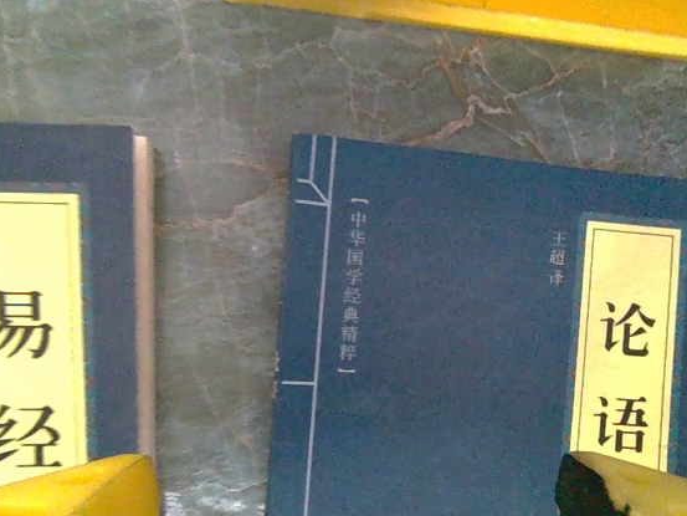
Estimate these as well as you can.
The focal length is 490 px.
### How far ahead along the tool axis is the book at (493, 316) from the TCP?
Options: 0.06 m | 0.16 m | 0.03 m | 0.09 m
0.06 m

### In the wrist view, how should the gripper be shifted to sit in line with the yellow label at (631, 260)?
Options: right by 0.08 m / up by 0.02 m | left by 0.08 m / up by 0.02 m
right by 0.08 m / up by 0.02 m

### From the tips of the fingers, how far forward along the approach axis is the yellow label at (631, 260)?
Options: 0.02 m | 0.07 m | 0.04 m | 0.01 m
0.07 m

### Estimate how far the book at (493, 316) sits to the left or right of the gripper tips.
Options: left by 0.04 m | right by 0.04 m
right by 0.04 m

